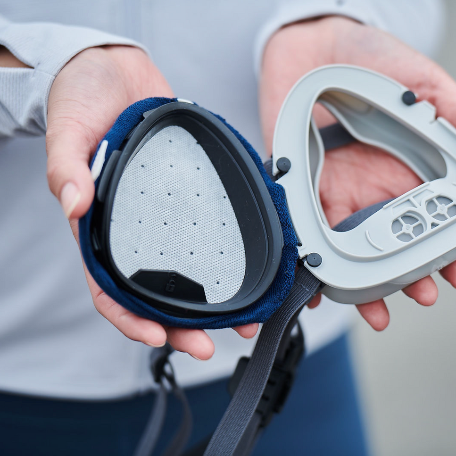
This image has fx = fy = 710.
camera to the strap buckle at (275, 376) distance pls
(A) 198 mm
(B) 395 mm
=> (B)
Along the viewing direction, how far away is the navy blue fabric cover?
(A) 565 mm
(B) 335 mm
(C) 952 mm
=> (B)
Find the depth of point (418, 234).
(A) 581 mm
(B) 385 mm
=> (B)
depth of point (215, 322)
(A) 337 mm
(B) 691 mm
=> (A)
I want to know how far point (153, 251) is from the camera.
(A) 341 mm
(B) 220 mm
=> (A)
